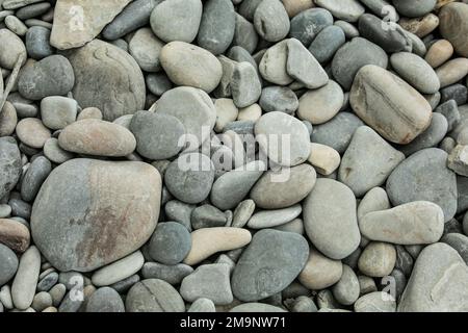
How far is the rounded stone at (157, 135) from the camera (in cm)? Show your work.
Edge pixels: (129, 129), (185, 129)
Actual size ≈ 5.2 cm
Size in the image = 185 - 129 = 56 px
Focal length ≈ 940 px
Depth = focal length × actual size / size in the image = 940 × 5.2 / 56 = 87.3 cm
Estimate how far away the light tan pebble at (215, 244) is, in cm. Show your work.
Edge pixels: (183, 261), (251, 236)
Actual size ≈ 6.7 cm
Size in the image = √((251 - 183)² + (261 - 236)²) = 72 px
Depth = focal length × actual size / size in the image = 940 × 6.7 / 72 = 87.5 cm
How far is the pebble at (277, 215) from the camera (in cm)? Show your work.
Edge pixels: (247, 222), (301, 213)
Actual size ≈ 5.1 cm
Size in the image = √((301 - 247)² + (222 - 213)²) = 55 px
Depth = focal length × actual size / size in the image = 940 × 5.1 / 55 = 87.2 cm
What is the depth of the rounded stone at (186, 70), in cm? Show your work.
Edge pixels: (159, 57), (222, 73)
Actual size ≈ 6.5 cm
Size in the image = √((222 - 159)² + (73 - 57)²) = 65 px
Depth = focal length × actual size / size in the image = 940 × 6.5 / 65 = 94.0 cm
